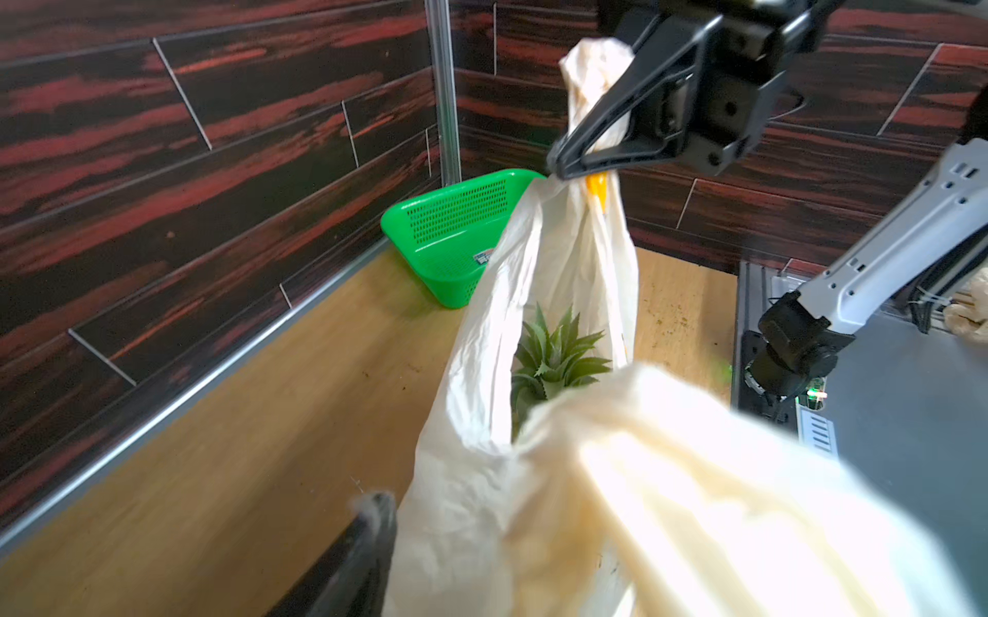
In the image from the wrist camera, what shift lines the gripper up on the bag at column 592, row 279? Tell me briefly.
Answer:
Roughly 2 inches right and 0 inches up.
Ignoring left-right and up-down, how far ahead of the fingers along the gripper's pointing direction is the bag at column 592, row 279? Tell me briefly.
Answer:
Around 5 inches forward.
